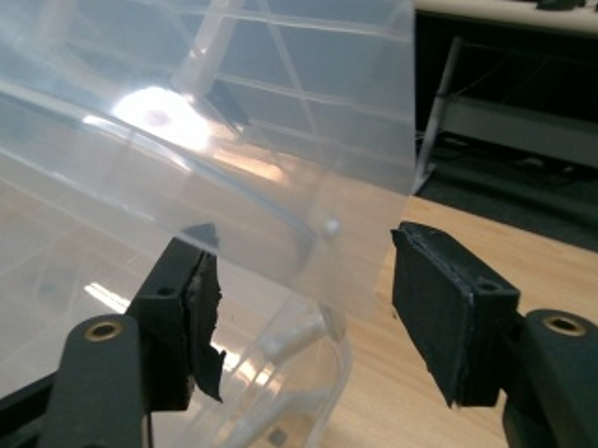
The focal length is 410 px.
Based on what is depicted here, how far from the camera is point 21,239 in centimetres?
41.2

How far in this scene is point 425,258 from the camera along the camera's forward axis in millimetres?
89

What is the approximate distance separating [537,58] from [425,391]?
1759 mm

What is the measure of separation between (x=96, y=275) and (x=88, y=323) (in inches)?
13.89

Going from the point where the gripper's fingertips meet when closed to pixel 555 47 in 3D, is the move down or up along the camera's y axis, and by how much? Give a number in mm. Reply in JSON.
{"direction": "up", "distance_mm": 413}

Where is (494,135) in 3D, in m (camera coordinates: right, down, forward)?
(0.748, -0.342, 1.609)

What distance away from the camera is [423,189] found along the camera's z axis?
5.825ft

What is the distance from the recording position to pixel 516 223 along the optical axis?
63.93 inches

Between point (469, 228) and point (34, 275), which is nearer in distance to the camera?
point (34, 275)

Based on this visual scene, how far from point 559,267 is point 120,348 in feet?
1.571

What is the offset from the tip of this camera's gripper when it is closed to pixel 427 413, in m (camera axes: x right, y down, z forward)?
(0.090, 0.130, 0.185)

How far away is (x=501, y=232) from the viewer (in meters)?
0.480

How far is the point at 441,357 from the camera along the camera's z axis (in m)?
0.083

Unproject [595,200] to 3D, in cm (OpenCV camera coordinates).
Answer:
(123.7, -9.9, 177.7)

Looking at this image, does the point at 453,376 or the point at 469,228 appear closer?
the point at 453,376

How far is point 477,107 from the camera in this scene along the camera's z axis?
1.577 m

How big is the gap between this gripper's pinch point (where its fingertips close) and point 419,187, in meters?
1.736

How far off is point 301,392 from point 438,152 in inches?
76.49

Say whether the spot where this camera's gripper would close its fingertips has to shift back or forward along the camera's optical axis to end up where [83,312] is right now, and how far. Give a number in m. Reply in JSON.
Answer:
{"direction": "forward", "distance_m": 0.231}

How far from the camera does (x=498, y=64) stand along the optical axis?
1.708 meters

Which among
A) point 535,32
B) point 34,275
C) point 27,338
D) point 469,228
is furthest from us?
point 535,32

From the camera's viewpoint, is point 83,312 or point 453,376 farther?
point 83,312

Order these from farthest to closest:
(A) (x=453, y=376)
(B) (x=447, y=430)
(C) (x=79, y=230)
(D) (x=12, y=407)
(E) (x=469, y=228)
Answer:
(E) (x=469, y=228) > (C) (x=79, y=230) > (B) (x=447, y=430) > (A) (x=453, y=376) > (D) (x=12, y=407)

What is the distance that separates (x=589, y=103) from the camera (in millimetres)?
1663

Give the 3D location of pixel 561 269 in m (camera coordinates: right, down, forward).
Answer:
(0.270, 0.047, 0.435)

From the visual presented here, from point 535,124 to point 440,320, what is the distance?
1704 mm

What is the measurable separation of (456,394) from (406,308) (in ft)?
0.077
